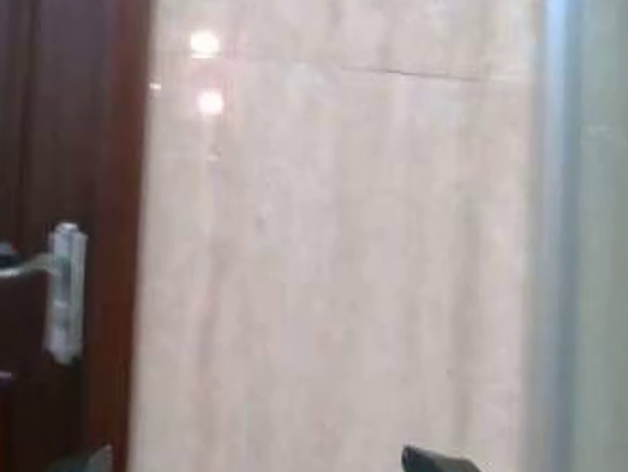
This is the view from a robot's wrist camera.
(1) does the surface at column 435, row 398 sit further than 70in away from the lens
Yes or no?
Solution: no
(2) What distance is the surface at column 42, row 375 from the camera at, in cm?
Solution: 81.3cm
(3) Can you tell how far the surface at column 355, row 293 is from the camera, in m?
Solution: 0.789m
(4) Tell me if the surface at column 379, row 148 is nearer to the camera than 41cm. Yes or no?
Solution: no
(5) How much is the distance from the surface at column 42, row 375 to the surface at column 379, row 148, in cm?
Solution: 51.7cm
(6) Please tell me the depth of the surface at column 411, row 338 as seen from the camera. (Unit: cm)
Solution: 79.4cm
